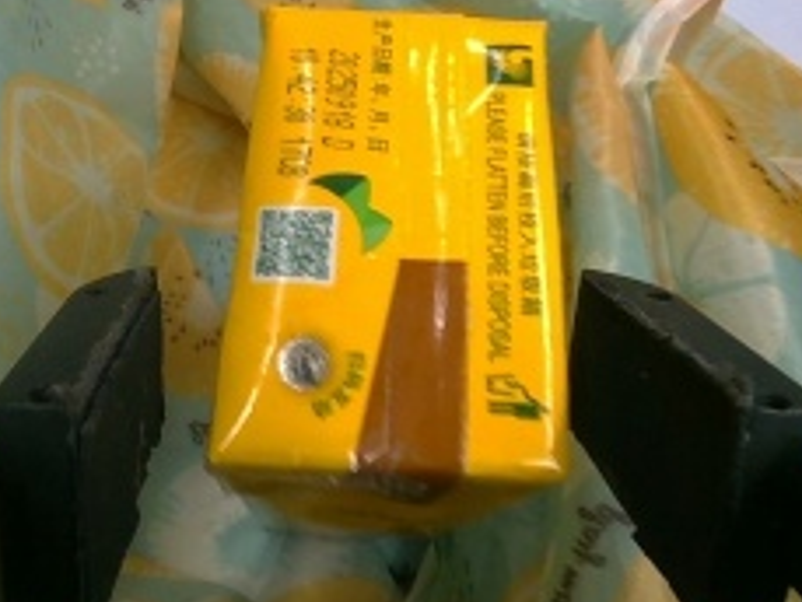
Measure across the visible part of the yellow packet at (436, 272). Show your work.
Actual size: about 3.9 cm
Edge pixels: (236, 264), (558, 278)
Apparent size = sqrt((558 - 236)^2 + (278 - 264)^2) = 322 px
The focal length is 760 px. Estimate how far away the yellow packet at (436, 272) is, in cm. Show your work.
Distance from the camera = focal length * actual size / apparent size = 760 * 3.9 / 322 = 9.2 cm
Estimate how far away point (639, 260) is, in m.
0.128
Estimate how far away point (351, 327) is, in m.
0.089
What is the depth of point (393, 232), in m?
0.093
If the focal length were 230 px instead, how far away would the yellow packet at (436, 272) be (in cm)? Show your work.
Distance from the camera = focal length * actual size / apparent size = 230 * 3.9 / 322 = 2.8 cm
